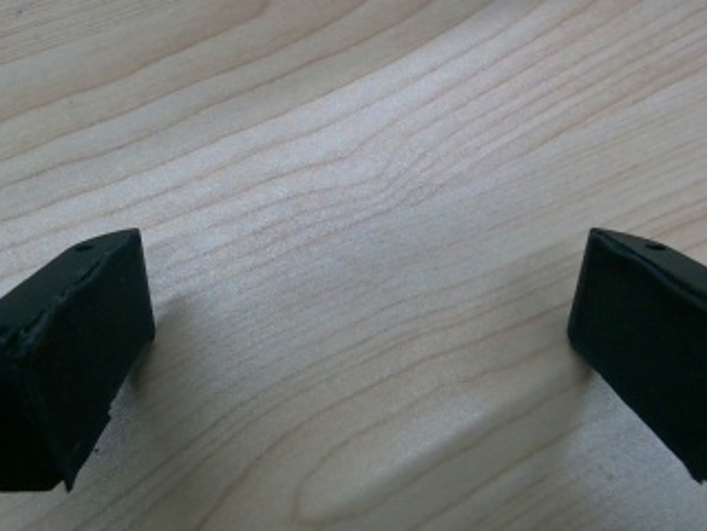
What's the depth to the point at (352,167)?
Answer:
Roughly 116 mm
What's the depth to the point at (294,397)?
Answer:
Roughly 95 mm
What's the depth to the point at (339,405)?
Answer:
Roughly 94 mm
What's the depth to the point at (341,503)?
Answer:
Roughly 88 mm
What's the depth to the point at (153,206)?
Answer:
Roughly 109 mm
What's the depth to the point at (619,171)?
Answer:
Roughly 119 mm
